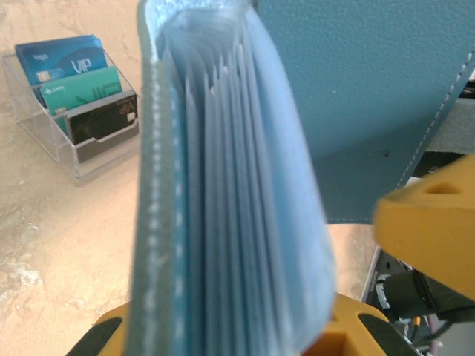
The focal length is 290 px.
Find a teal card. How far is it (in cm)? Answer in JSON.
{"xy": [84, 90], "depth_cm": 29.7}
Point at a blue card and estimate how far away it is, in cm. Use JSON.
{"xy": [70, 62], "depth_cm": 29.7}
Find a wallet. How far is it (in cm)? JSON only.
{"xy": [223, 186], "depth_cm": 5.4}
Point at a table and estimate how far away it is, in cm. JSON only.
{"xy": [52, 245], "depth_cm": 25.6}
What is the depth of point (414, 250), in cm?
7.0
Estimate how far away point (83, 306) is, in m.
0.24
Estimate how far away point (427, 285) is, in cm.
37.0
